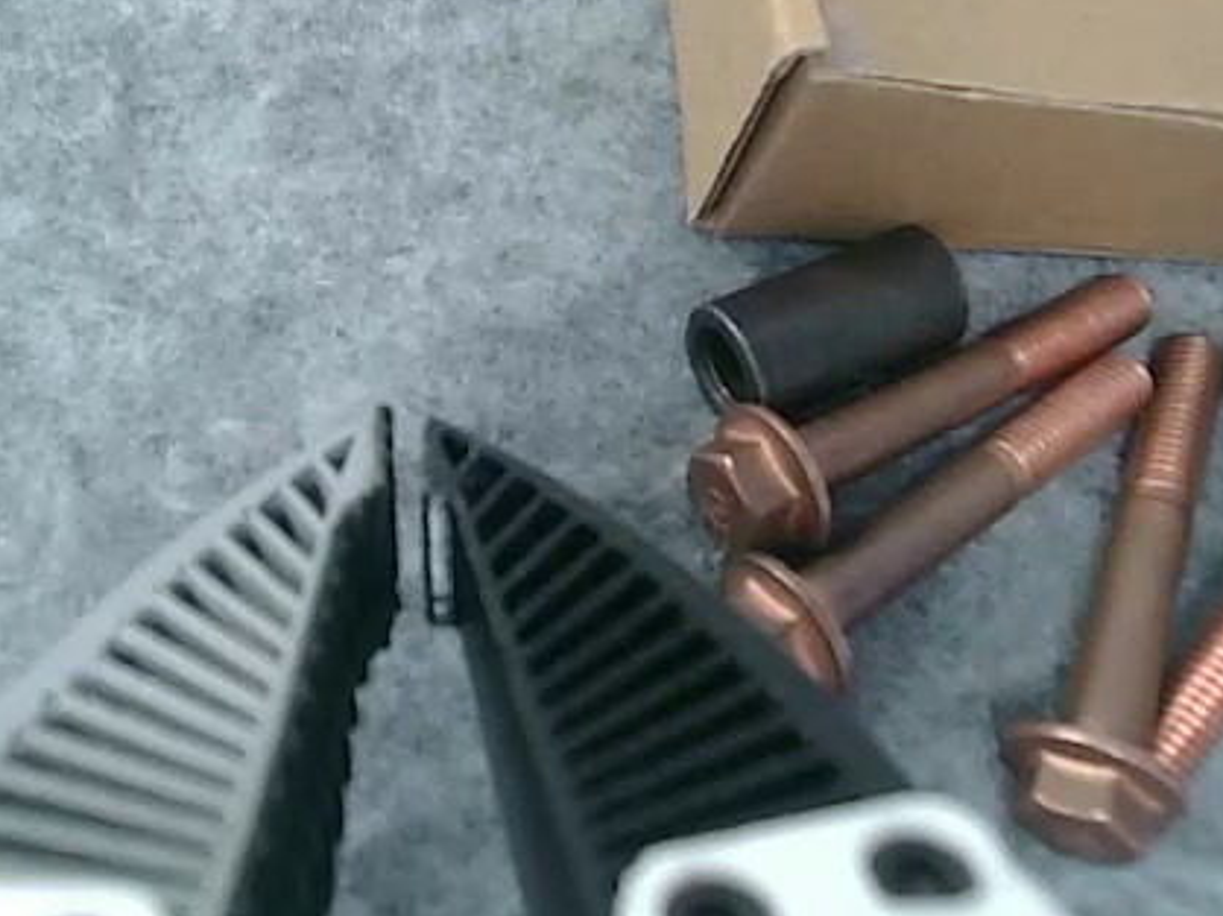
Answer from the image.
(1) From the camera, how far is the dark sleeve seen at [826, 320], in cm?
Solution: It's about 17.1 centimetres away.
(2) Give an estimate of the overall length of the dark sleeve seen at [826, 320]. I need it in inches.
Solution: Somewhere around 1.5 inches.
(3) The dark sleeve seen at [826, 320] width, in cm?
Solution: Maybe 1.9 centimetres.
